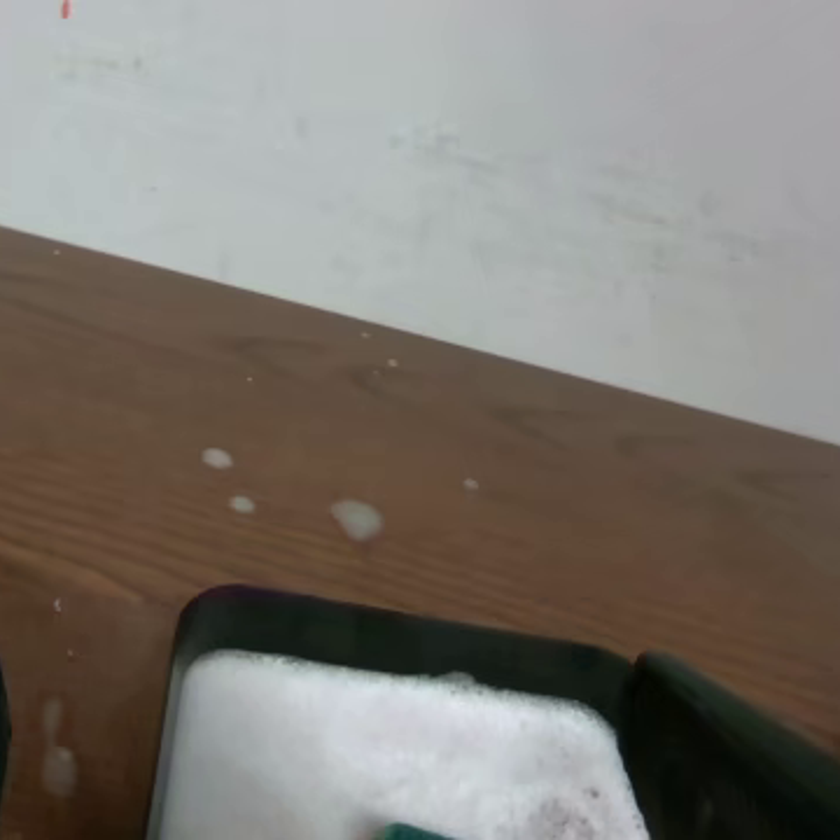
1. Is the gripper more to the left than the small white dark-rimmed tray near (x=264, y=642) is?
No.
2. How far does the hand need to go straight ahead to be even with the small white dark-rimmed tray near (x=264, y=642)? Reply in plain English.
The small white dark-rimmed tray near (x=264, y=642): 0.147 meters.
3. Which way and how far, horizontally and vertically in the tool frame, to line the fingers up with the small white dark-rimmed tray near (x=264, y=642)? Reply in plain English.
The gripper should go 0.019 meters to the left and 0.126 meters down.
